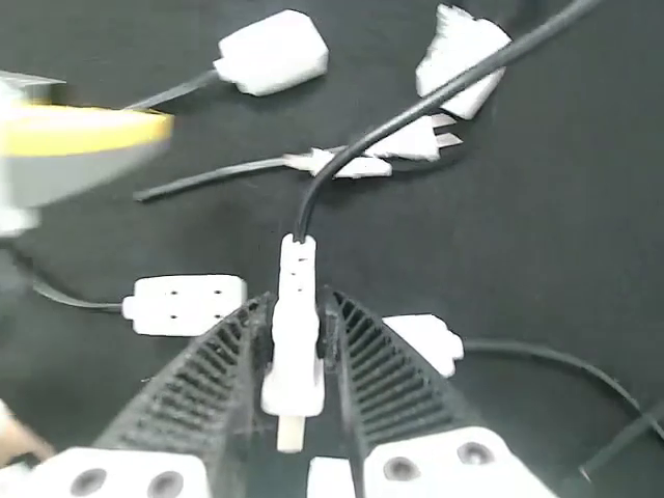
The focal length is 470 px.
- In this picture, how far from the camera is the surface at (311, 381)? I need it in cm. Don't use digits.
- twelve centimetres
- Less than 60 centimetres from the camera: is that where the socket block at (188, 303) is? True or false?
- true
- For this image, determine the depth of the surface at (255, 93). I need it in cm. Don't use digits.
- twenty-eight centimetres
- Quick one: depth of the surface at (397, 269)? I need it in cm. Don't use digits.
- twenty-five centimetres
